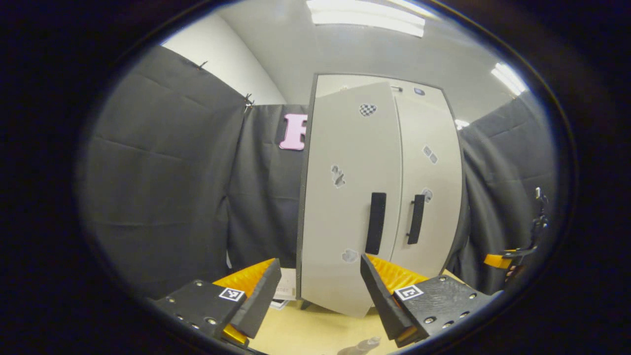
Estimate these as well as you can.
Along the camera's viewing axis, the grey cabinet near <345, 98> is 0.426 meters out.
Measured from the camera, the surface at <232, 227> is 0.981 meters away.
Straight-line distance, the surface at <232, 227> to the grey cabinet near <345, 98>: 1.120 meters.
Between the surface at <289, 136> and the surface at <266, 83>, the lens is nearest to the surface at <289, 136>.
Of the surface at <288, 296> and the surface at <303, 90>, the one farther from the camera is the surface at <303, 90>.
